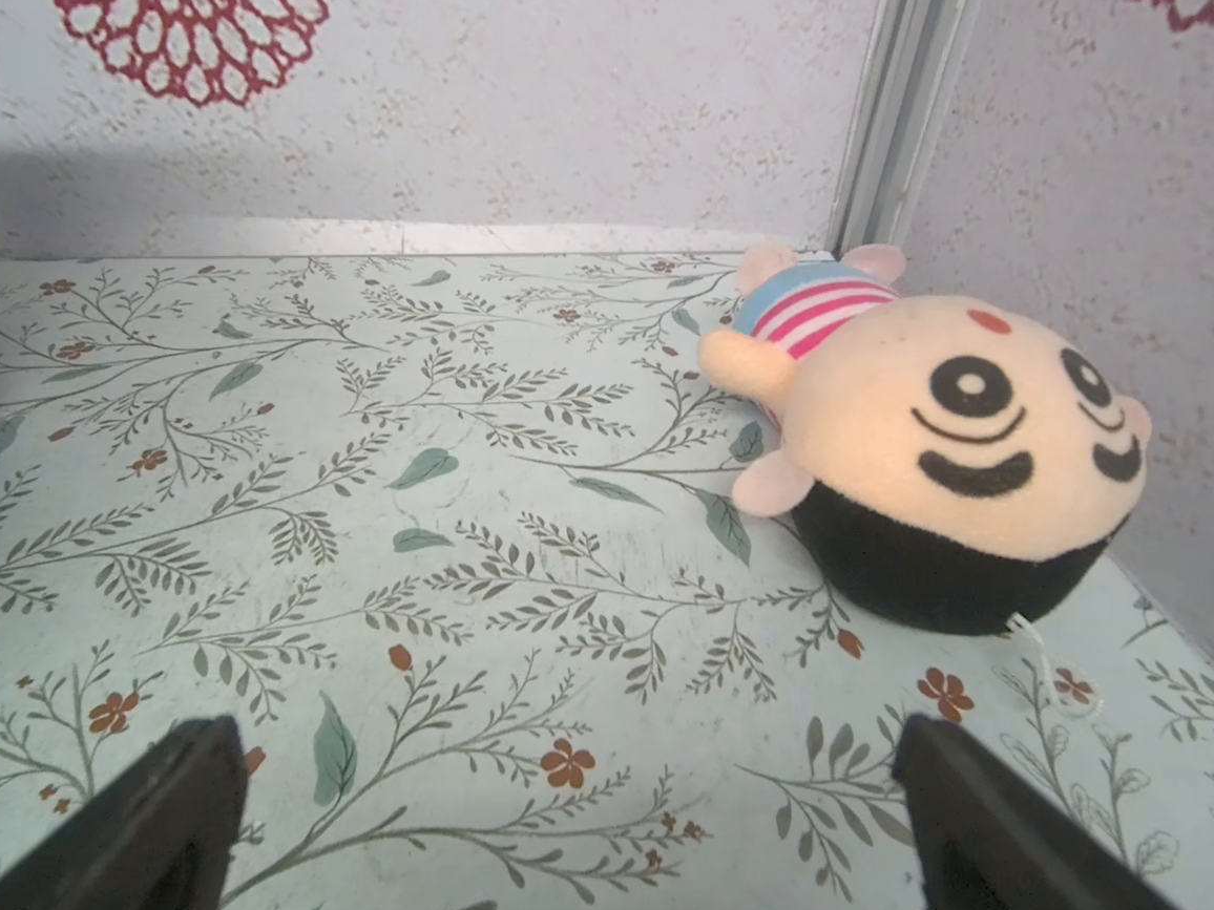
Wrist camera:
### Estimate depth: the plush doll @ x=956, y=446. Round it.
roughly 21cm

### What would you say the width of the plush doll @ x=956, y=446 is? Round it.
roughly 11cm

